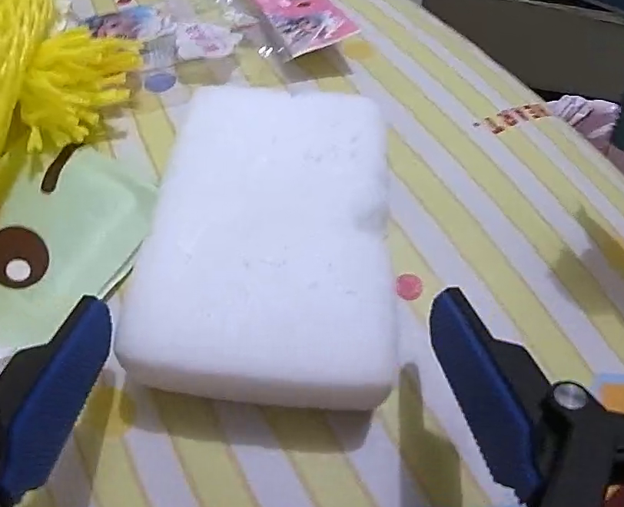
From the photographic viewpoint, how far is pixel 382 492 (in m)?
0.117

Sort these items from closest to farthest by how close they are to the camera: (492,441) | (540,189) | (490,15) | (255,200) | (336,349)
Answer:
(492,441)
(336,349)
(255,200)
(540,189)
(490,15)

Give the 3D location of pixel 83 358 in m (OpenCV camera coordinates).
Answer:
(-0.050, 0.025, 0.095)

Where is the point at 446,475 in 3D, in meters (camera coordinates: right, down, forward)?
(0.038, 0.063, 0.120)

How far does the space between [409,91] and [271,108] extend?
8.4 cm

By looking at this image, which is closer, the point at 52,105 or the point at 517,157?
the point at 52,105

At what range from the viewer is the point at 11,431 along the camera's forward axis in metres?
0.064

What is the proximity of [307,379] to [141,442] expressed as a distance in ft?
0.176

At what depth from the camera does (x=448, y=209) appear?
0.552 feet

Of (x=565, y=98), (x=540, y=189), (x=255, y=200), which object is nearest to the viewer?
(x=255, y=200)

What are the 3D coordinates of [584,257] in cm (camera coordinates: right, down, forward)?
(10.3, 0.5, 15.9)

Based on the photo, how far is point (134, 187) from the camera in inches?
6.21

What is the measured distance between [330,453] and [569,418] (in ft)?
0.228

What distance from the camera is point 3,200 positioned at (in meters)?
0.145

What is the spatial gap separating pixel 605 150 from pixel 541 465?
531 mm

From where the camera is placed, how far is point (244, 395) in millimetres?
113

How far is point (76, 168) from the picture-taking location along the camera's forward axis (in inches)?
6.14

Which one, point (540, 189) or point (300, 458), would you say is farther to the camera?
point (540, 189)

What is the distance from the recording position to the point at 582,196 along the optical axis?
17.5 cm

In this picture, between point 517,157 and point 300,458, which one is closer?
point 300,458

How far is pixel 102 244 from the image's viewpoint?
0.480 feet

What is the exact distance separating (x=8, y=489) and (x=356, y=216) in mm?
106

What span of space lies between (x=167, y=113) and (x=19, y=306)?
0.339ft
